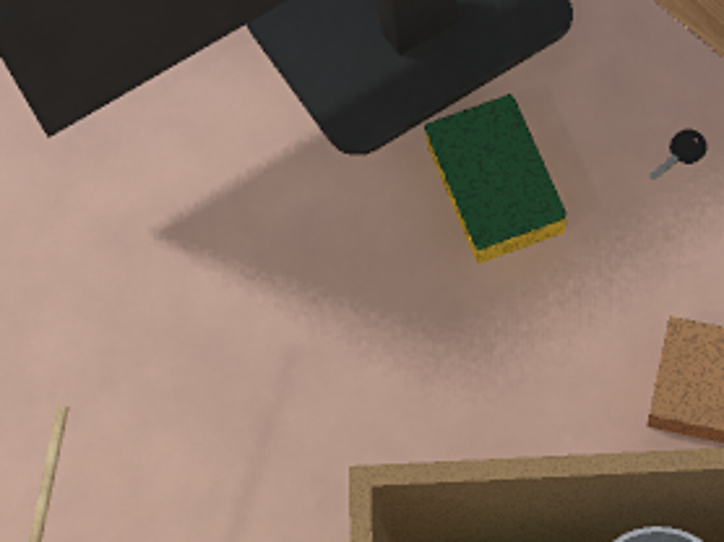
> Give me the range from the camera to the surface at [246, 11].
The surface at [246, 11] sits about 110.3 centimetres away.
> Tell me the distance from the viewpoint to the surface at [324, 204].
Approximately 117.8 centimetres.
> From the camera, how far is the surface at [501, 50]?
120.6 centimetres.
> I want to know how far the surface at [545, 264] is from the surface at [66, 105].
~35.6 centimetres
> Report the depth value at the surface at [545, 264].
The surface at [545, 264] sits about 114.2 centimetres away.
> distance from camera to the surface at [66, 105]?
It's 107.4 centimetres away.
